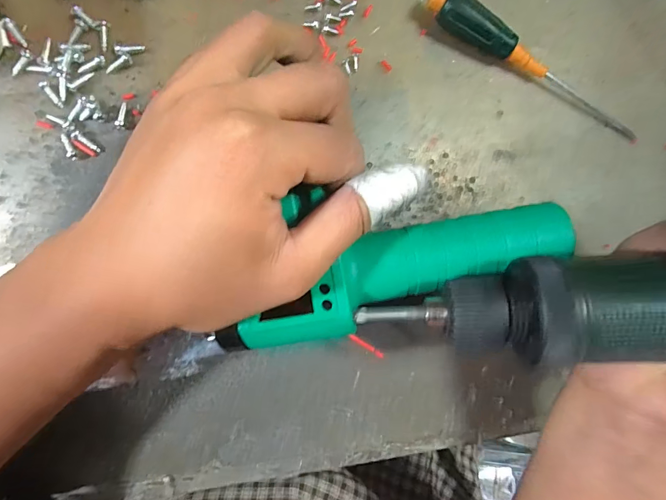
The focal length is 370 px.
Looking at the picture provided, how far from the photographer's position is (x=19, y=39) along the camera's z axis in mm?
179

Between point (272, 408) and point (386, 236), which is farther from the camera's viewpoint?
point (272, 408)

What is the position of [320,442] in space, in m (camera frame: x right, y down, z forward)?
(-0.007, 0.107, 0.205)

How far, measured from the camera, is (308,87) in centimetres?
13.0

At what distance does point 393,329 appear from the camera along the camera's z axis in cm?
21.5

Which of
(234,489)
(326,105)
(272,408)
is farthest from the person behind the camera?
(234,489)

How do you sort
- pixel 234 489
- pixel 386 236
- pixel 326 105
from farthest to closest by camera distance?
pixel 234 489, pixel 386 236, pixel 326 105

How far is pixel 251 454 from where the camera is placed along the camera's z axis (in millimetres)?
201

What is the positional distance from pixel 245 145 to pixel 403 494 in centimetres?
36.5

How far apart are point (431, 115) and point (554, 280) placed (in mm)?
122

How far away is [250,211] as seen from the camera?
11.2 cm

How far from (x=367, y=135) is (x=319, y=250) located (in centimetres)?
10.3

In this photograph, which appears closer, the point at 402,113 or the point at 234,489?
the point at 402,113

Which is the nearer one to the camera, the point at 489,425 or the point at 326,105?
the point at 326,105

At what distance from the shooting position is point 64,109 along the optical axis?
183 millimetres

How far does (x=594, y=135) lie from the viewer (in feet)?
0.757

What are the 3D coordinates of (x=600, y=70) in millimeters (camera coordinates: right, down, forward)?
(161, -108, 227)

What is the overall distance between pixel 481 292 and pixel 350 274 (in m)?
0.051

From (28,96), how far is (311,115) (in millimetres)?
153

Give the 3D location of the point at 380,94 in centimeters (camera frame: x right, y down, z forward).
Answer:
(2.7, -8.7, 20.9)

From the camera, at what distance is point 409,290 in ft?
0.542

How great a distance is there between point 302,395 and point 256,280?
0.111m

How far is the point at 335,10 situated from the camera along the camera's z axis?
20.4 cm
